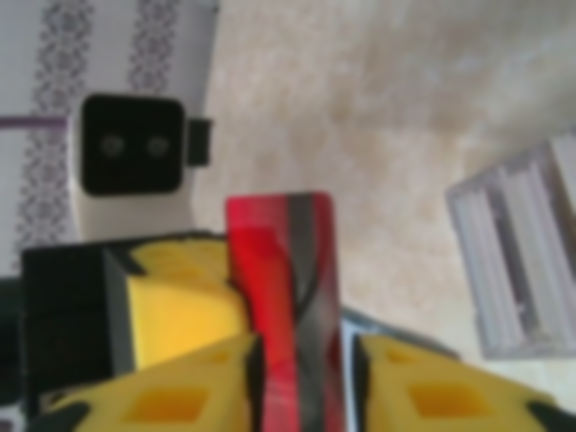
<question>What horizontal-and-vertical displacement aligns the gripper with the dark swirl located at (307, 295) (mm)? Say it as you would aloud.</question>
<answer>left by zero millimetres / up by six millimetres</answer>
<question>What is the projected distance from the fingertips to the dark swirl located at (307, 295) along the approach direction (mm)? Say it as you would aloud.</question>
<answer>twelve millimetres</answer>
